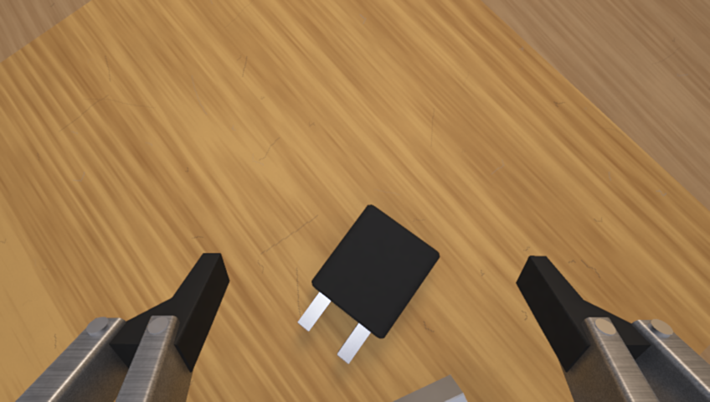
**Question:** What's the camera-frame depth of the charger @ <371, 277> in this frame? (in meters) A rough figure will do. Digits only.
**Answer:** 0.13

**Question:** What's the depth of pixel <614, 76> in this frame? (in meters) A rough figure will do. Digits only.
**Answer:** 0.16

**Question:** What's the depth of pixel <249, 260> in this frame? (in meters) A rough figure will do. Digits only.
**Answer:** 0.15

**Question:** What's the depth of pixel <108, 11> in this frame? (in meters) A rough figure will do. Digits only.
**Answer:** 0.18

